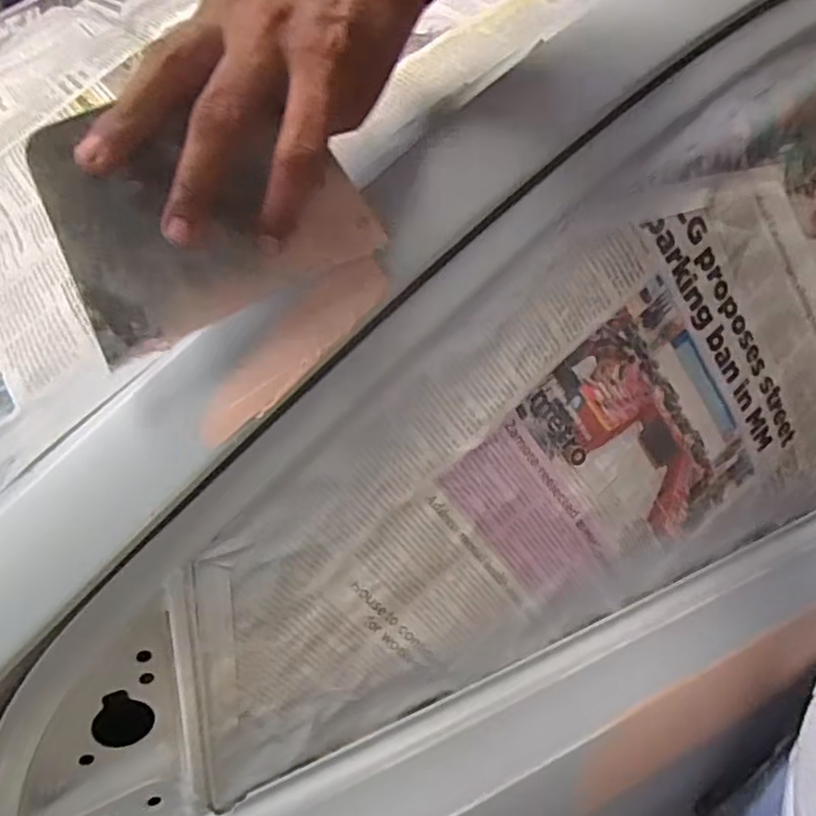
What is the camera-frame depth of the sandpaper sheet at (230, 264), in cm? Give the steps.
Edge pixels: (70, 276), (339, 165)
Physical size across the view ~ 13.2 cm
Apparent size = sqrt((339 - 70)**2 + (276 - 165)**2) = 291 px
Focal length ~ 630 px
Depth = focal length * physical size / apparent size = 630 * 13.2 / 291 = 28.6 cm
